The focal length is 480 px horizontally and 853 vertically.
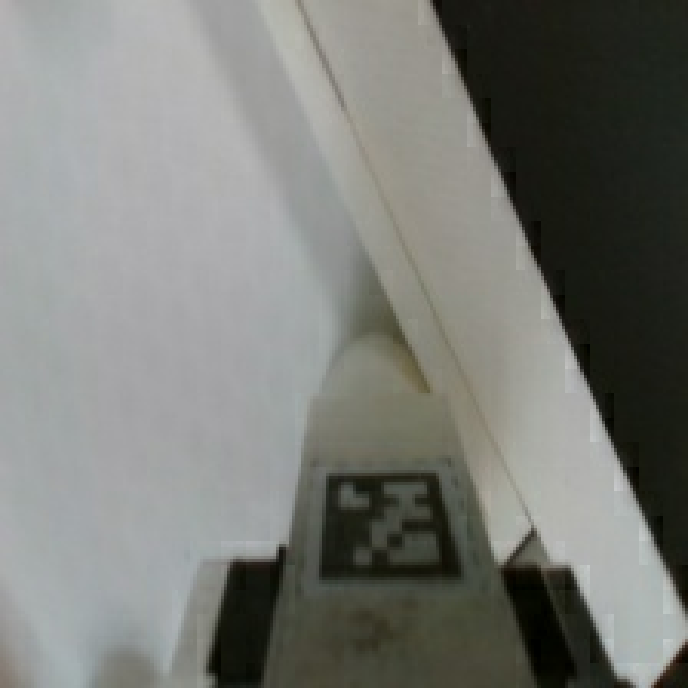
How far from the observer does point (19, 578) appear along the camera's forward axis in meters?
0.142

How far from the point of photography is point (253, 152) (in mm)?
125

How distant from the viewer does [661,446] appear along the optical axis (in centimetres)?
13.8

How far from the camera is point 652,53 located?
122 millimetres

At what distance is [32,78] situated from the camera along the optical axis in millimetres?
124

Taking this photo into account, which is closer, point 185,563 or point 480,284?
point 480,284

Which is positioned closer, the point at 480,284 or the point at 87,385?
the point at 480,284

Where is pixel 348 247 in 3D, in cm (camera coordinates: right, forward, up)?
(0.0, 12.8, 1.4)

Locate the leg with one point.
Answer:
(388, 508)

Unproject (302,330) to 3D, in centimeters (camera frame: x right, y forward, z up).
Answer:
(-1.3, 13.2, 0.1)

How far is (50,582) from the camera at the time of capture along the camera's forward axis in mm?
143

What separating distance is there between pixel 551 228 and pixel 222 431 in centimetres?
9.5

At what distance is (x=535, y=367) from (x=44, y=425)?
131mm

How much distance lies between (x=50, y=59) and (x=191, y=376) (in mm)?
57

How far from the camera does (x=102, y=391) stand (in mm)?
136

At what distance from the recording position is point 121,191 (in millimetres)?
128
